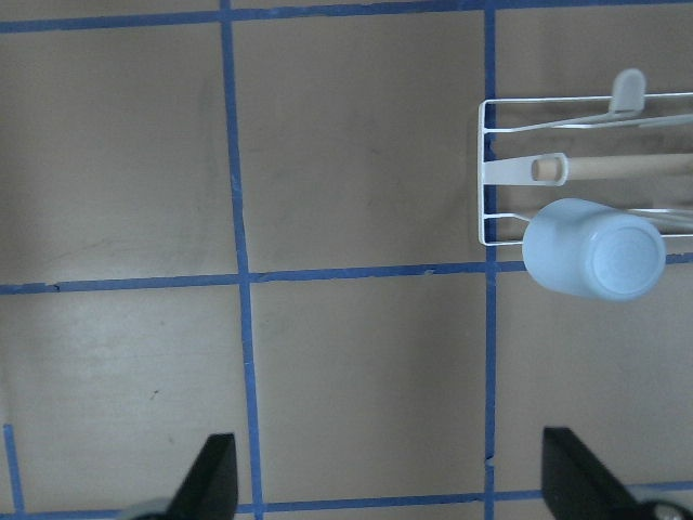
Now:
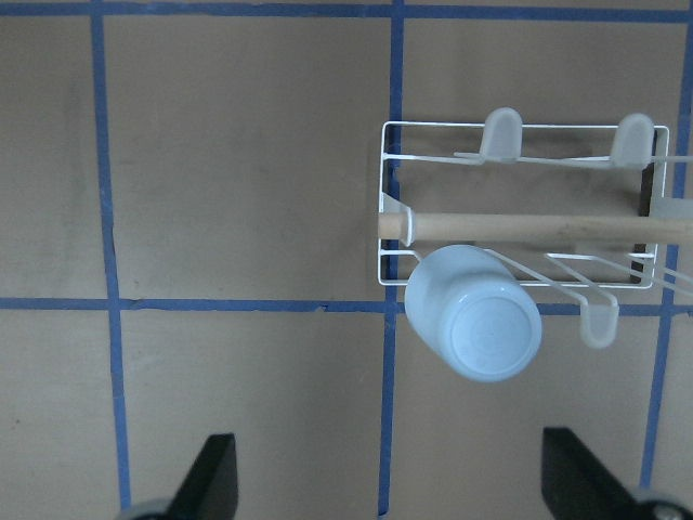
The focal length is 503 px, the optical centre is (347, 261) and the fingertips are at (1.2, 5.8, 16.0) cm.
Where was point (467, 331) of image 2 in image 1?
[606, 258]
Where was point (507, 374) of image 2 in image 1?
[638, 293]
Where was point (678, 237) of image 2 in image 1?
out of view
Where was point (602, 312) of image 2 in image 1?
out of view
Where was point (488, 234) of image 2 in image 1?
[628, 172]
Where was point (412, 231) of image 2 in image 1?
[567, 171]
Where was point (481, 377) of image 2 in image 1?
[617, 296]
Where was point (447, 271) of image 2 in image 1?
[574, 214]
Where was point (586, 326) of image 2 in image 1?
out of view
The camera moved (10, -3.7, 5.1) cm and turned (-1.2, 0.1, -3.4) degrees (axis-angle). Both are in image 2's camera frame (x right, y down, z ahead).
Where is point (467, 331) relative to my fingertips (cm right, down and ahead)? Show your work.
In image 1: (606, 258)
Lens distortion: small
Corrected for the turn = (606, 258) rotated by (1.2, -0.1, 3.4) degrees = (605, 263)
Disparity in x = 605 - 467 = 138 px
Pixels from centre = 605 - 347 = 258 px
Depth = (focal length * move right - pixels from centre * move ahead) / disparity = (503 * 10 - 258 * 5.1) / 138 = (5030 - 1315.8) / 138 = 3714.2 / 138 = 26.9 cm
Right of the camera = (x - centre x) * depth / focal length = (467 - 347) * 26.9 / 503 = 6.4 cm
Down from the camera = (y - centre y) * depth / focal length = (331 - 261) * 26.9 / 503 = 3.7 cm
From the fingertips = (right, down, depth) - fingertips = (6.4, 3.7, 26.9) - (1.2, 5.8, 16.0) = (5.2, -2.1, 10.9) cm
Between the fingers? no
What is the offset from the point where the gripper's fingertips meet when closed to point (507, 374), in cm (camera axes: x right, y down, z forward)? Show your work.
In image 1: (638, 293)
Lens distortion: small
Corrected for the turn = (638, 293) rotated by (1.2, -0.1, 3.4) degrees = (634, 300)
Disparity in x = 634 - 507 = 127 px
Pixels from centre = 634 - 347 = 287 px
Depth = (focal length * move right - pixels from centre * move ahead) / disparity = (503 * 10 - 287 * 5.1) / 127 = (5030 - 1463.7) / 127 = 3566.3 / 127 = 28.1 cm
Right of the camera = (x - centre x) * depth / focal length = (507 - 347) * 28.1 / 503 = 8.9 cm
Down from the camera = (y - centre y) * depth / focal length = (374 - 261) * 28.1 / 503 = 6.3 cm
From the fingertips = (right, down, depth) - fingertips = (8.9, 6.3, 28.1) - (1.2, 5.8, 16.0) = (7.7, 0.5, 12.1) cm
Between the fingers? no
